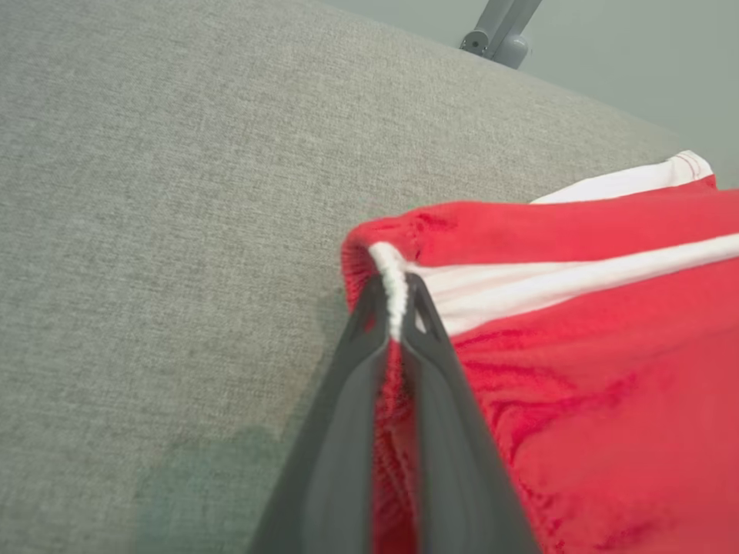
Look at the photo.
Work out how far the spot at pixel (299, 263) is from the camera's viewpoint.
Approx. 5.5 in
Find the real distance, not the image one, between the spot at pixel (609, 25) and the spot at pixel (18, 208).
Approx. 24.9 in
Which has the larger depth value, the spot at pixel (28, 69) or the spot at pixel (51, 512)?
The spot at pixel (28, 69)
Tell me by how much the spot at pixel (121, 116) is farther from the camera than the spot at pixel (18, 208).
Approx. 0.9 in
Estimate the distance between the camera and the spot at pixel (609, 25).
Approx. 18.2 in
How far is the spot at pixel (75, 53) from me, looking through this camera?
Approx. 6.0 in
